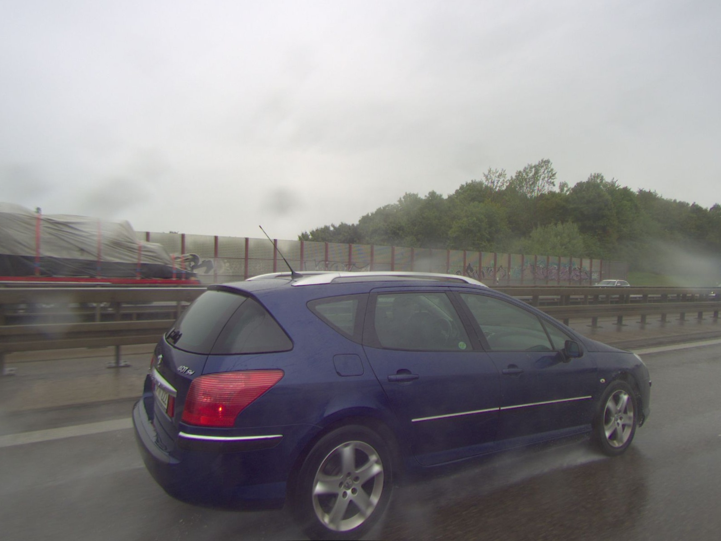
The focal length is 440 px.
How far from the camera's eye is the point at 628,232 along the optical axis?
71.6 meters

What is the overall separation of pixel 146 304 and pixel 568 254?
211 feet

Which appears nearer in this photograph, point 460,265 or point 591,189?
point 460,265

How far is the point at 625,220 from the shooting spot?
7276 centimetres

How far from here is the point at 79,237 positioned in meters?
12.7

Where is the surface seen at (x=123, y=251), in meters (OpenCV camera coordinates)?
(-7.43, -0.57, 13.56)

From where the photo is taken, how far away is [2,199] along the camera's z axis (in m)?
11.7

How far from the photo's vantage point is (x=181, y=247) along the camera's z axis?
1447cm

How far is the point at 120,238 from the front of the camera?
1352 centimetres

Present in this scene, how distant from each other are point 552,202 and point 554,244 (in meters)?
13.6

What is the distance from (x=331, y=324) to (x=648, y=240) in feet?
288

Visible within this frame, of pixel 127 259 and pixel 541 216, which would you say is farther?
pixel 541 216

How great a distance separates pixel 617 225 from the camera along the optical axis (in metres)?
71.4

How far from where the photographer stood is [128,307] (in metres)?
2.00

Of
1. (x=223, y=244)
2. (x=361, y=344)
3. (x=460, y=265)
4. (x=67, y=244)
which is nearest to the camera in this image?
(x=361, y=344)

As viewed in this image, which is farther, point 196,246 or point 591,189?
point 591,189

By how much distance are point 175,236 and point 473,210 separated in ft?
148

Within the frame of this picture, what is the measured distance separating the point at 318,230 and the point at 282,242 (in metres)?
48.2

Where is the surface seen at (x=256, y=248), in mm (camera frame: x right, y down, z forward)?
(-6940, -1374, 29130)

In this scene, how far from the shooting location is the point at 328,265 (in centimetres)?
3220

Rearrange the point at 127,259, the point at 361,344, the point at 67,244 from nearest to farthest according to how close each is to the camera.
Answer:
the point at 361,344, the point at 67,244, the point at 127,259

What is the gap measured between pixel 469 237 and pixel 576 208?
1004 inches

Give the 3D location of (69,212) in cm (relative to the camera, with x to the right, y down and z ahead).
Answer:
(-864, -165, 1275)
